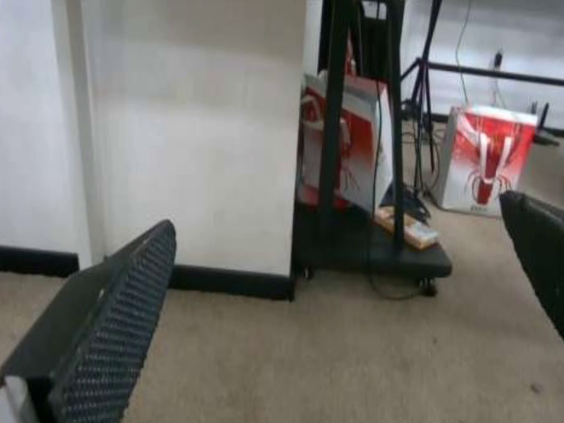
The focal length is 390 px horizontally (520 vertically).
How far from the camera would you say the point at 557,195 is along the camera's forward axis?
1.781 m

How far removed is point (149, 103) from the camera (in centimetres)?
83.5

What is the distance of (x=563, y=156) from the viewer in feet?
7.899

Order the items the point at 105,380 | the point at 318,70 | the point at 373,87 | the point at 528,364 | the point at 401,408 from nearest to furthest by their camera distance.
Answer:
the point at 105,380, the point at 401,408, the point at 528,364, the point at 373,87, the point at 318,70

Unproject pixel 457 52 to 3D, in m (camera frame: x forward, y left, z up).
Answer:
(2.740, -1.281, 0.865)

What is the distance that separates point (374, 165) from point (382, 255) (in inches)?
7.09

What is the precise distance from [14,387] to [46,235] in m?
1.023

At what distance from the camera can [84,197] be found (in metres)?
0.815

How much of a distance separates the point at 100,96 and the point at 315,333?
0.597 metres

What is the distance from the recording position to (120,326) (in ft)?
0.279

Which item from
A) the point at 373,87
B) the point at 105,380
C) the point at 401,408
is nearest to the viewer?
the point at 105,380

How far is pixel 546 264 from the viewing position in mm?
93

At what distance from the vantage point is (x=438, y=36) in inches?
106.80

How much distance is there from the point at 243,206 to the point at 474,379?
564 millimetres

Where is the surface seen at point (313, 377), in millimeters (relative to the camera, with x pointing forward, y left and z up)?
(774, -63, -243)

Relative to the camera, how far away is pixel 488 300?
1.031 m

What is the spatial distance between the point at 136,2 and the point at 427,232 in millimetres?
842

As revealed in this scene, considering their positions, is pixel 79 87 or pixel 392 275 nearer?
pixel 79 87

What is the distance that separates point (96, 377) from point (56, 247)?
101.4 cm

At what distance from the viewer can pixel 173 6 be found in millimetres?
774

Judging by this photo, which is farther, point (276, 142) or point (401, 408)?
point (276, 142)

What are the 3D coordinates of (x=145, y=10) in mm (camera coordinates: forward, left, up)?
(778, 269, 298)

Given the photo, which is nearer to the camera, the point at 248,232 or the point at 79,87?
the point at 79,87
